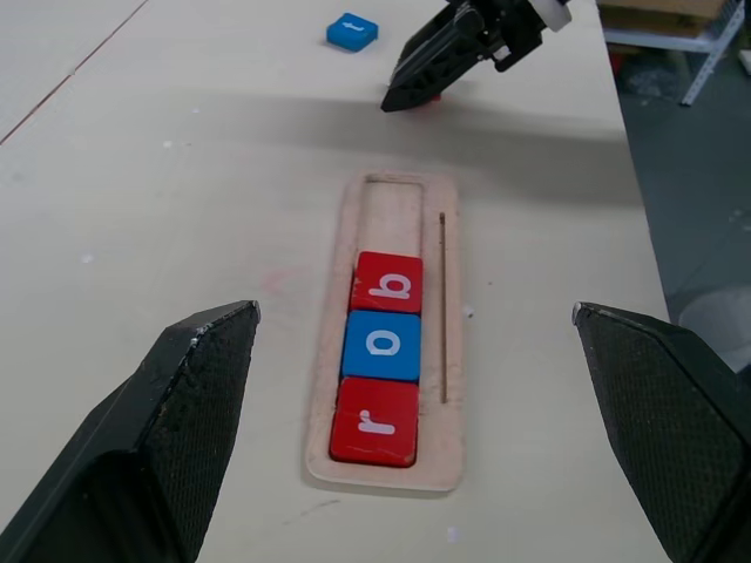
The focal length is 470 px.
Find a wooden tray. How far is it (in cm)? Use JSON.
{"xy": [394, 211], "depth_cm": 23.9}
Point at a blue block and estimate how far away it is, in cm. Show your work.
Pixel: (381, 340)
Edge pixels: (345, 342), (420, 349)
Apparent size = sqrt((420 - 345)**2 + (349 - 342)**2) = 75 px
Actual size ~ 3.1 cm
Distance = focal length * actual size / apparent size = 470 * 3.1 / 75 = 19.4 cm
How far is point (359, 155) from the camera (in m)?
0.264
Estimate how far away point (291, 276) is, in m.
0.213
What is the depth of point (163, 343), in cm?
7.4
